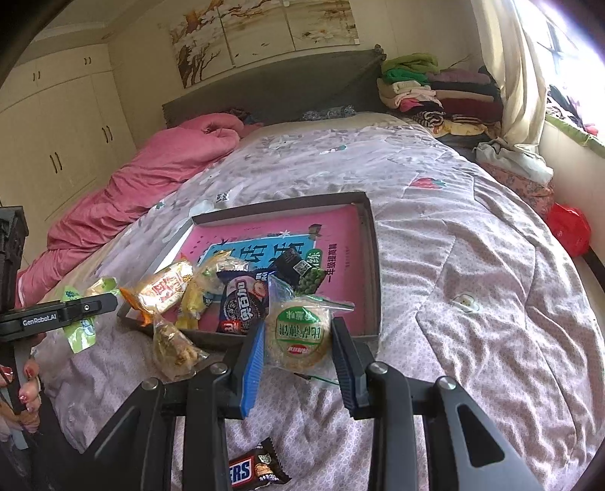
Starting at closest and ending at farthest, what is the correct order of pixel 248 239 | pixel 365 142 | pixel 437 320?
pixel 437 320
pixel 248 239
pixel 365 142

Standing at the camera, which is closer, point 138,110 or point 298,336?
point 298,336

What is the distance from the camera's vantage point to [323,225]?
0.318 meters

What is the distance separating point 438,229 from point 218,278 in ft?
0.876

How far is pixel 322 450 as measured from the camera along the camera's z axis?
11.2 centimetres

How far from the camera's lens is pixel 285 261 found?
22.6cm

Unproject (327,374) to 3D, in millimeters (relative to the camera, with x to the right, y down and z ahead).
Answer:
(14, 68, 110)

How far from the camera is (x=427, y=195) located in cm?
34.2

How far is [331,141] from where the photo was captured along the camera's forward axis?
30.22 inches

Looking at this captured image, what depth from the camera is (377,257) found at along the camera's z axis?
0.208 metres

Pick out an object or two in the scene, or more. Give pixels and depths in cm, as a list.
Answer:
- green label (298,333): 10.5 cm
- pink duvet (150,177): 66.7 cm

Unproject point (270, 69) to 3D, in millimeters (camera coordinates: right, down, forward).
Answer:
(-272, -1566, 1614)

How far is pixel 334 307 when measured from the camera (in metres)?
0.127

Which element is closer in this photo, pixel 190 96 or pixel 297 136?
pixel 297 136

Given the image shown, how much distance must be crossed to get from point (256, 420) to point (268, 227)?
0.264 meters

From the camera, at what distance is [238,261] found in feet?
0.803

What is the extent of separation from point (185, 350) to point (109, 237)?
705 millimetres

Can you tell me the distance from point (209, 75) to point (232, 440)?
265.0 centimetres
